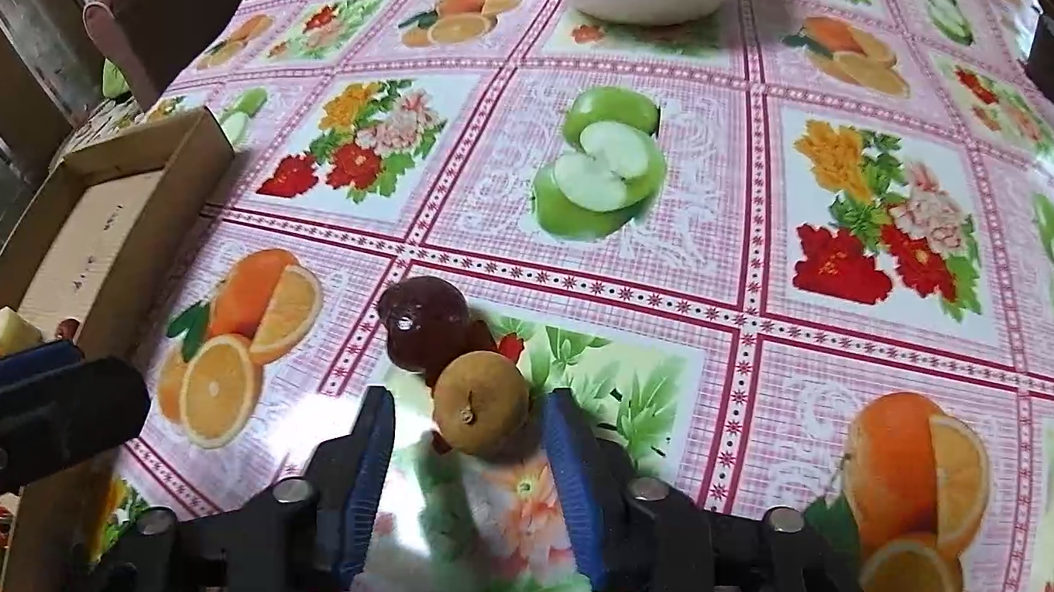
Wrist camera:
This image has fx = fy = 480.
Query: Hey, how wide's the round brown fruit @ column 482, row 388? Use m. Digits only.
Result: 0.026
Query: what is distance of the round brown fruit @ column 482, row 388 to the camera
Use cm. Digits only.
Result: 11.7
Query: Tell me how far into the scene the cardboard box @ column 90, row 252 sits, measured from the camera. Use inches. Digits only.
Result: 9.7
